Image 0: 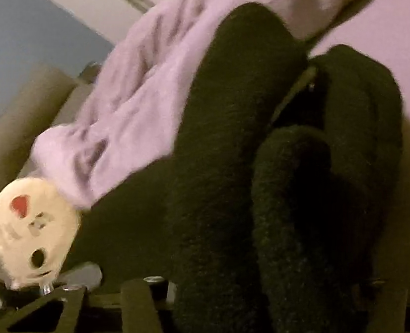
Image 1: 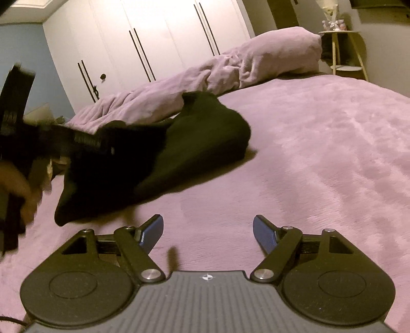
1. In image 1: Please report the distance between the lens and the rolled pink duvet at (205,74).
Its depth is about 62.3 centimetres.
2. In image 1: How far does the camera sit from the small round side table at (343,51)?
143.3 centimetres or so.
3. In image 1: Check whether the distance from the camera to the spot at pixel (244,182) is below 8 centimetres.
nope
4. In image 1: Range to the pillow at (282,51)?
Its depth is about 49.6 centimetres.
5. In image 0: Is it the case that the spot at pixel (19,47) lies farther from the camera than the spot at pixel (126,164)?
yep
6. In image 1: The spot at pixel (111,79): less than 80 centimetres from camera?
nope
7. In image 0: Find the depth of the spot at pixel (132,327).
The camera is 7.2 centimetres from the spot at pixel (132,327).
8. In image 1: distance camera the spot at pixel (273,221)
Maybe 15.1 centimetres.
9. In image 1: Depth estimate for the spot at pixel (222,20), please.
About 164.1 centimetres.
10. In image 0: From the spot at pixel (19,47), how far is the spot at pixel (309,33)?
Looks like 223.6 centimetres.
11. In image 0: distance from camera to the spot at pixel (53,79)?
Approximately 182.2 centimetres.
